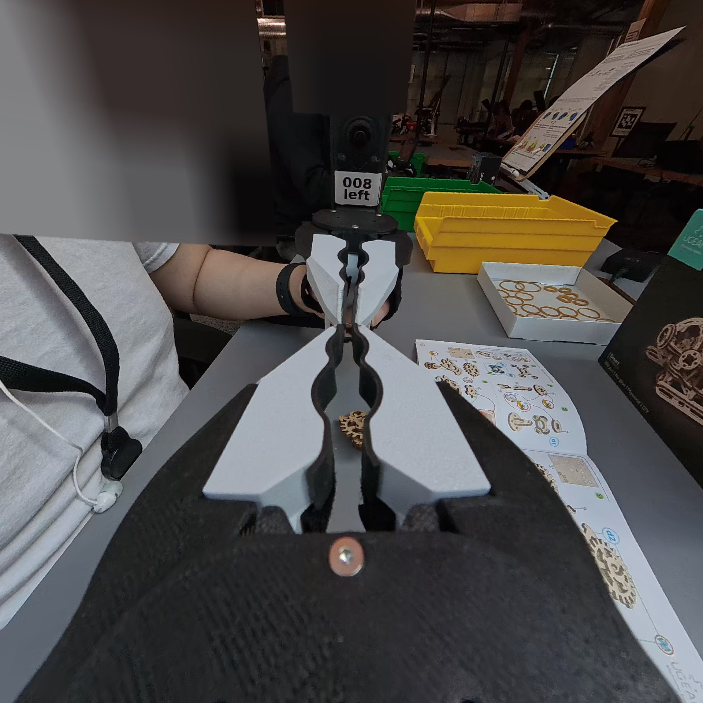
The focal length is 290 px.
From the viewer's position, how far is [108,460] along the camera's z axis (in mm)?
226

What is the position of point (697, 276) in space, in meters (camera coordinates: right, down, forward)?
(0.294, -0.063, 0.250)

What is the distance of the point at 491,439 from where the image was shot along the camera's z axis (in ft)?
0.250

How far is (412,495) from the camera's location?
66 millimetres

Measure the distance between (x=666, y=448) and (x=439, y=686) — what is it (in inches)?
14.04

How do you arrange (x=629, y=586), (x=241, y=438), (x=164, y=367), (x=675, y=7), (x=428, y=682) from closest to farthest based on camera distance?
1. (x=428, y=682)
2. (x=241, y=438)
3. (x=629, y=586)
4. (x=164, y=367)
5. (x=675, y=7)

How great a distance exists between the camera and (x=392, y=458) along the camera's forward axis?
71 millimetres

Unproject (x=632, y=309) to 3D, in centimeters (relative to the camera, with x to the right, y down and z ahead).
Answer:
(29.8, -4.4, 31.2)

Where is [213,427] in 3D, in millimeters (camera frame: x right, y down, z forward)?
(-37, 21, 80)

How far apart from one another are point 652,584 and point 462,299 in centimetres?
37.5

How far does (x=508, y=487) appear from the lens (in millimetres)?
65

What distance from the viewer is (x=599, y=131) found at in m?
3.591

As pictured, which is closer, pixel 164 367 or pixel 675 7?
pixel 164 367

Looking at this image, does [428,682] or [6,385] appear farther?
[6,385]

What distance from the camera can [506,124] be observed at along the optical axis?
4465 mm

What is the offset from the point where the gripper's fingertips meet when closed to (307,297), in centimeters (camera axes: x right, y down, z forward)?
(-4.4, -4.3, 15.3)

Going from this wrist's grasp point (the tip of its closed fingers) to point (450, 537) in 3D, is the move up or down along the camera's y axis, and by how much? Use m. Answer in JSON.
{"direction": "down", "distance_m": 0.046}

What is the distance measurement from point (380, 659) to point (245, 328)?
40.1 centimetres

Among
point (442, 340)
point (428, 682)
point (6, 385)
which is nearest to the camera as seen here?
point (428, 682)

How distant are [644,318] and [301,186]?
3.298ft

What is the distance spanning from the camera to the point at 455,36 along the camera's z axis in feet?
15.609

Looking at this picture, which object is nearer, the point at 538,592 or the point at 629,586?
the point at 538,592

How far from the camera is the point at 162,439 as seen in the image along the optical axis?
0.265 metres

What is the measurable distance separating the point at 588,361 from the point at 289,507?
16.56 inches

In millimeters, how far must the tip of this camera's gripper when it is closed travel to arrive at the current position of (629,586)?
241

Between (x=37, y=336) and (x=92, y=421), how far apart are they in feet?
0.217

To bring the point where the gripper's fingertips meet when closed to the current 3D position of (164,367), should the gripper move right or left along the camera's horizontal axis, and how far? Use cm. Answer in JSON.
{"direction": "left", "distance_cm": 18.9}
